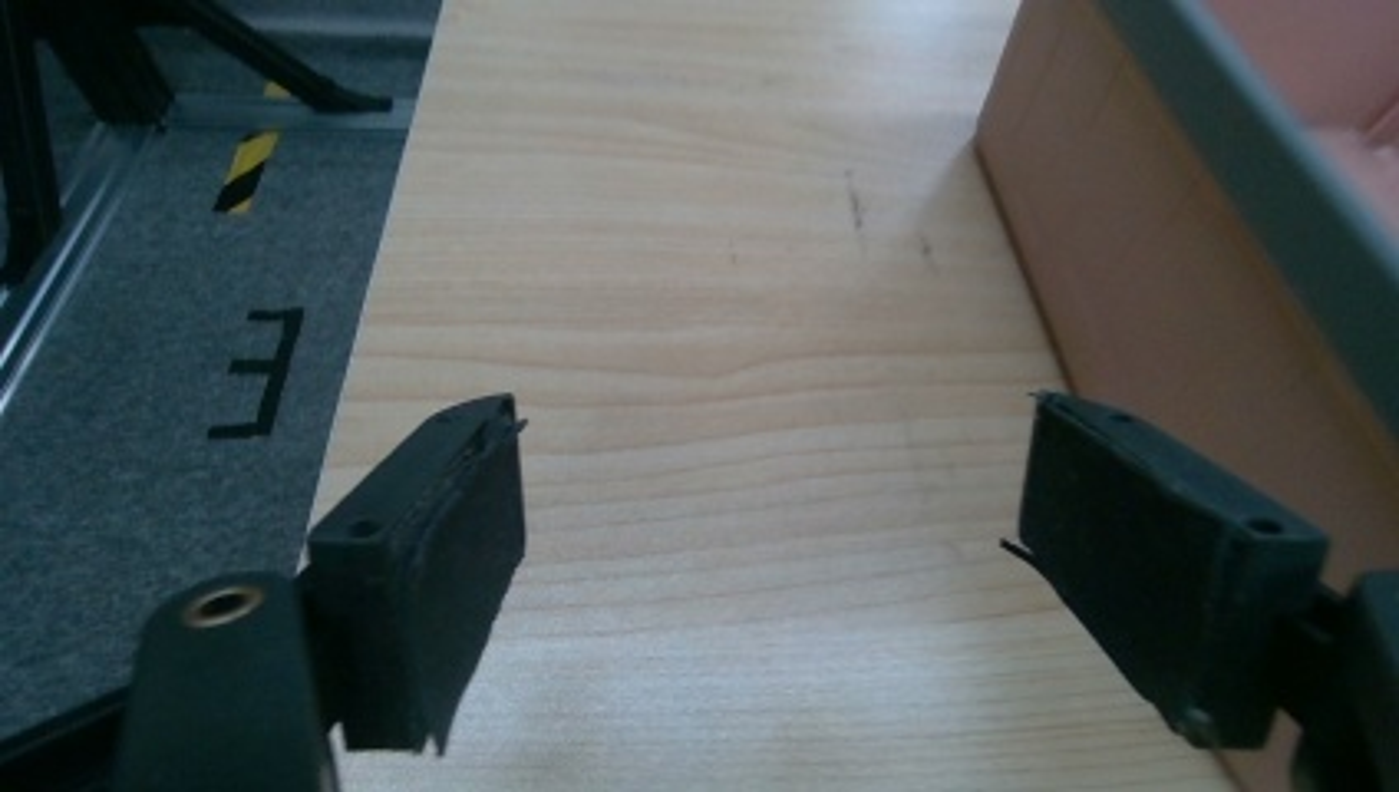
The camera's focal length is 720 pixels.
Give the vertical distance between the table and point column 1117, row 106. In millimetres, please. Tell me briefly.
It's 61 mm up.
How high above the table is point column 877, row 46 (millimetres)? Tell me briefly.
It's 0 mm up.
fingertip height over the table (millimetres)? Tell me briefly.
The tips are 63 mm up.
